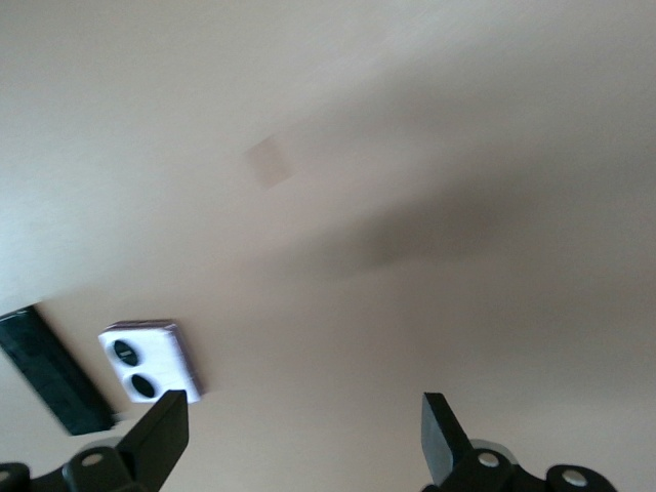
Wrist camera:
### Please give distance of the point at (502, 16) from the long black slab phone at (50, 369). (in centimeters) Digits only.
49.5

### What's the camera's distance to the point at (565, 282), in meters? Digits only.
0.259

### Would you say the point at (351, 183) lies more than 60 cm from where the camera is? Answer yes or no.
No.

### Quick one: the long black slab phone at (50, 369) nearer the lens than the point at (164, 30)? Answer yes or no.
No.

